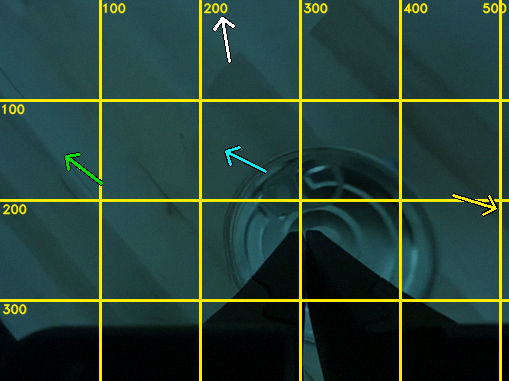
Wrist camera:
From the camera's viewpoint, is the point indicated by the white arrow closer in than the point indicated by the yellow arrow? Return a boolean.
False
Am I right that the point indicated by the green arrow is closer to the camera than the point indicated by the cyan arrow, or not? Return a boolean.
False
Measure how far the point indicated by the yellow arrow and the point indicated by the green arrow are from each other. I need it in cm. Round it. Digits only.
24
